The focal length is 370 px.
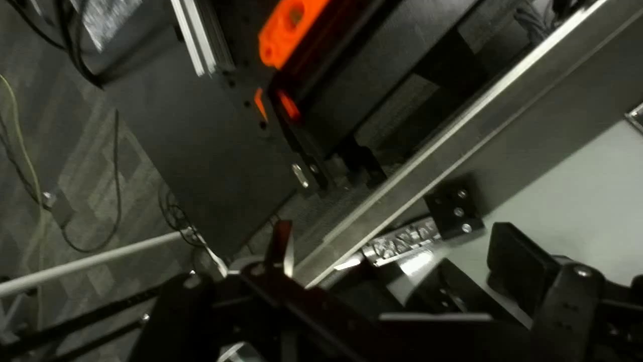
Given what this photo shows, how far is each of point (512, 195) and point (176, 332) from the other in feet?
0.782

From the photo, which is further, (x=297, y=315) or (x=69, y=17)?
(x=69, y=17)

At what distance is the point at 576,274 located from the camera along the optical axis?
113 millimetres

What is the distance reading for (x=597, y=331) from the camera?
3.52 inches

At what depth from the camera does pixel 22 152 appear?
231.5cm

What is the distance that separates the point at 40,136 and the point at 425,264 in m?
2.590

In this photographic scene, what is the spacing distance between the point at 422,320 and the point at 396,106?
3.419 ft

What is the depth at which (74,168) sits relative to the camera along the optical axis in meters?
2.057

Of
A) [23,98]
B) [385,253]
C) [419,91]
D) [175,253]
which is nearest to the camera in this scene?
[385,253]

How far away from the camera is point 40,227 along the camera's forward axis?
2.356 metres

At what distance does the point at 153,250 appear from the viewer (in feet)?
5.984

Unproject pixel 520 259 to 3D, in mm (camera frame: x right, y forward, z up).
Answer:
(72, 136, -28)

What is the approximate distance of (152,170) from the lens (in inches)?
68.03

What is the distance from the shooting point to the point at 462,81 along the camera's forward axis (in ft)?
2.591

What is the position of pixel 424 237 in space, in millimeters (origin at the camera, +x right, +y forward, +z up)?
(76, 276, -41)

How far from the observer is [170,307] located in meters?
0.096

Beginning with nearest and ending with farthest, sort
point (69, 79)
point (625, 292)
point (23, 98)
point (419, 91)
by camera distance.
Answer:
point (625, 292)
point (419, 91)
point (69, 79)
point (23, 98)

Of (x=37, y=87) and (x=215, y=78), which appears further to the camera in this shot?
(x=37, y=87)

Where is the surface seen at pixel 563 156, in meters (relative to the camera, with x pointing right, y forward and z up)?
(0.155, 0.239, 0.017)

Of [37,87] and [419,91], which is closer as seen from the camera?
[419,91]

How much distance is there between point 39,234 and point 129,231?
3.172 ft

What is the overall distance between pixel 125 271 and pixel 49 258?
787mm

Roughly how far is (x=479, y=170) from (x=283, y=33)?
177 millimetres
